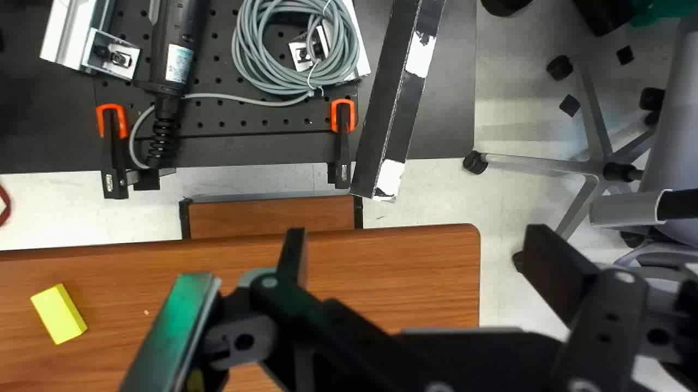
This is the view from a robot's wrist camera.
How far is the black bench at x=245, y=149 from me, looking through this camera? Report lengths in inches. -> Around 19.5 in.
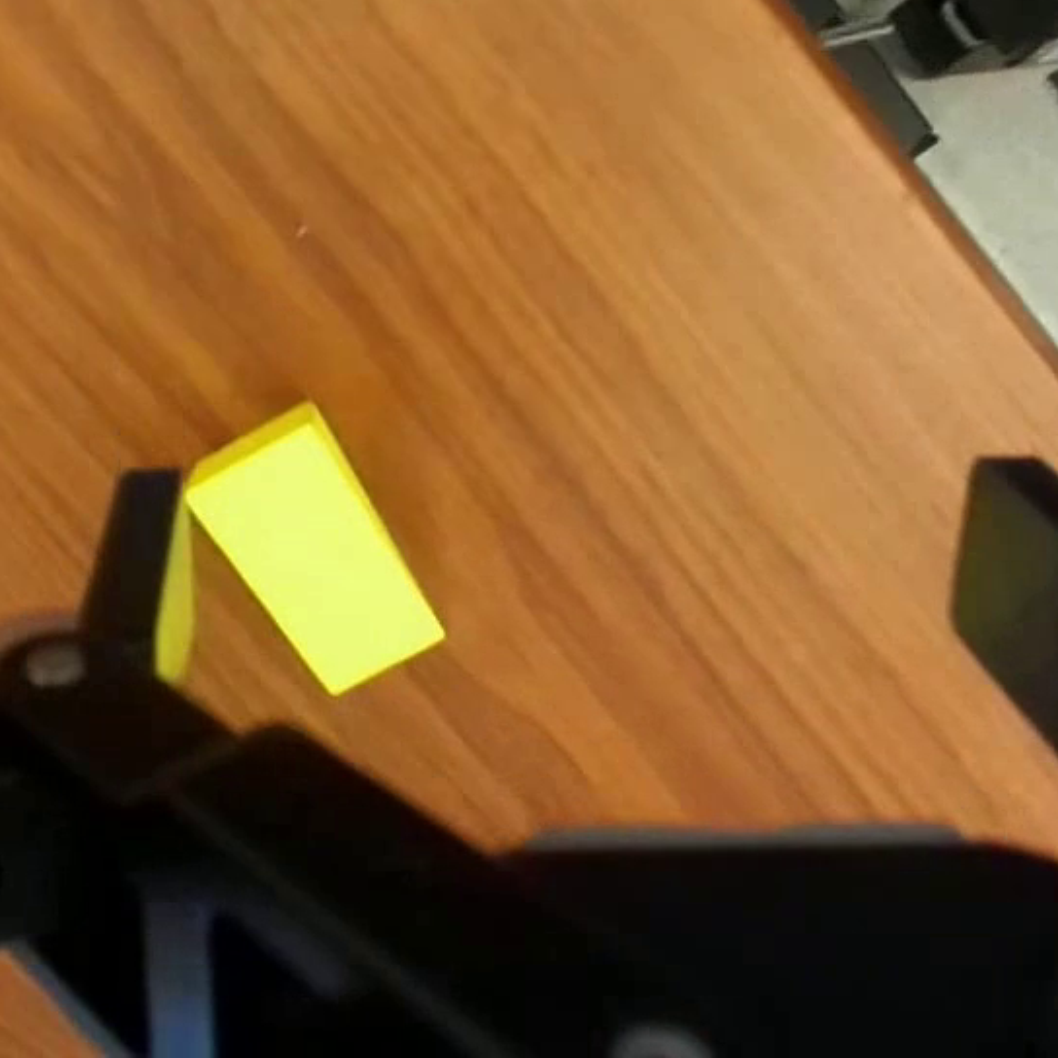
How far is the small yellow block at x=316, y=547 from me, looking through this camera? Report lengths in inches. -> Around 11.8 in.
